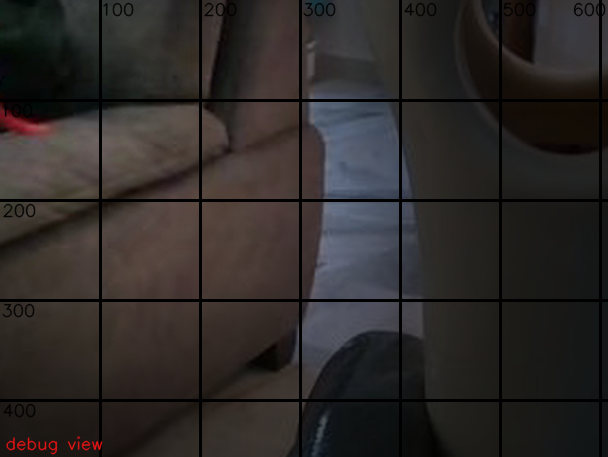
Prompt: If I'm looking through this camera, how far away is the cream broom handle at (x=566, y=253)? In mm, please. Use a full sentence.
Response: The camera sees the cream broom handle at (x=566, y=253) at a depth of 60 mm.

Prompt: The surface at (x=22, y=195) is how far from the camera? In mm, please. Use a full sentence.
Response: The surface at (x=22, y=195) sits 1030 mm from the camera.

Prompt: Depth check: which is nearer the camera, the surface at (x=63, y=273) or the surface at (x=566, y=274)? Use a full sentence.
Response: Depth-wise, of the surface at (x=63, y=273) and the surface at (x=566, y=274), the nearer is the surface at (x=566, y=274).

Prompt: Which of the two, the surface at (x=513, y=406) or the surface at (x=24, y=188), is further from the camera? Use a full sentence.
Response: Of the surface at (x=513, y=406) and the surface at (x=24, y=188), the more distant from the viewpoint is the surface at (x=24, y=188).

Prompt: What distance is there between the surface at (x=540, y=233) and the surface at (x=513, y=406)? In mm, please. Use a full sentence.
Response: From the surface at (x=540, y=233) to the surface at (x=513, y=406) it is 15 mm.

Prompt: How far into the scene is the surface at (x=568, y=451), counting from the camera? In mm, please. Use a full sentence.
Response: The camera is separated from the surface at (x=568, y=451) by 67 mm.

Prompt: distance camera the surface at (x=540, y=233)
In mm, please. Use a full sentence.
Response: The distance between the lens and the surface at (x=540, y=233) is 60 mm.

